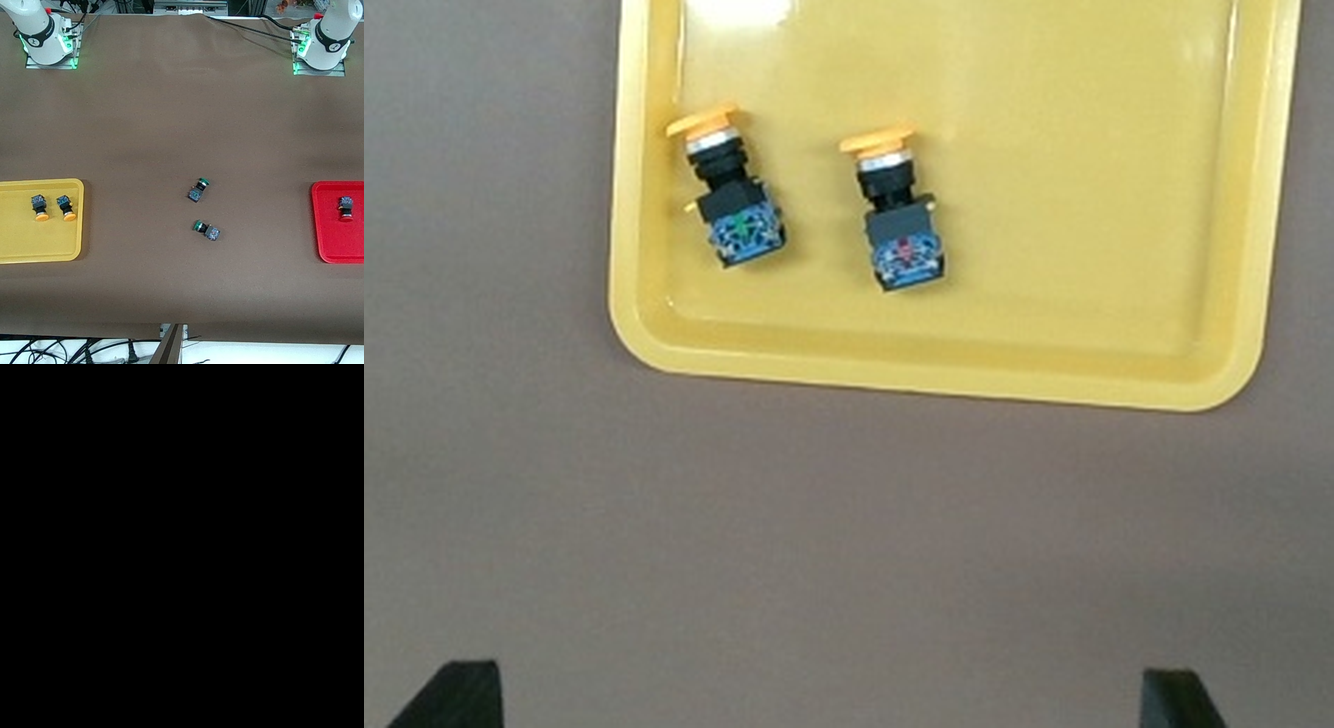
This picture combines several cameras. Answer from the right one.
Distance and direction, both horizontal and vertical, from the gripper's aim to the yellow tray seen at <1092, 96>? Right by 11.2 centimeters, up by 11.7 centimeters
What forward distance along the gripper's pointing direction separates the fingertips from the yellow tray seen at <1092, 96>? 41.7 centimeters
